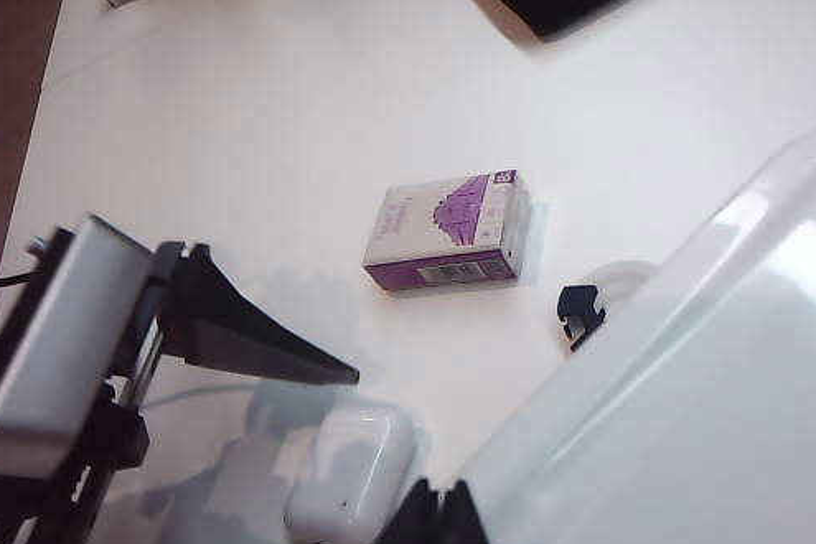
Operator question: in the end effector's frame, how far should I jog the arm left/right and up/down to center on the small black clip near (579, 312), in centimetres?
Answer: Right by 3.2 centimetres / down by 11.4 centimetres.
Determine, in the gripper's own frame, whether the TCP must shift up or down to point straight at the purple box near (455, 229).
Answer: Down.
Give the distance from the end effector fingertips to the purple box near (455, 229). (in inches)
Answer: 10.3 inches.
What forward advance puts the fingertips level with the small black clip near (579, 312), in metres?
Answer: 0.184 metres.
